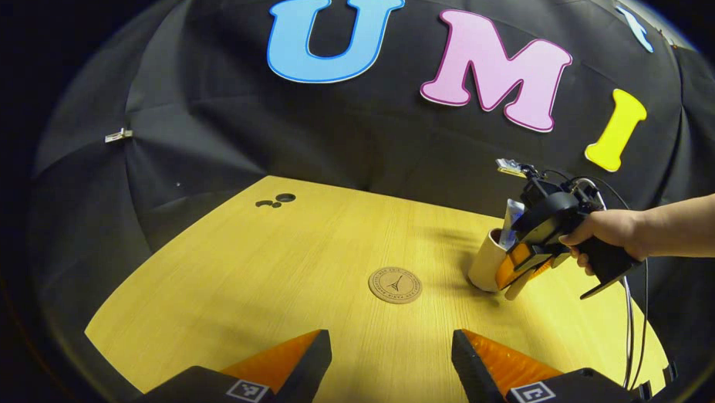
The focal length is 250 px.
Q1. The spot at <247, 391> vs the spot at <409, 281>: is the first one nearer the camera? Write 1 for yes and 0 for no.
A1. 1

Q2. Based on this photo, what's the distance between the spot at <394, 189> and the spot at <452, 281> in inches?
A2. Estimated: 14.5 in.

Q3. The spot at <567, 157> or the spot at <452, 281>: which one is farther away from the camera?
A3. Probably the spot at <567, 157>.

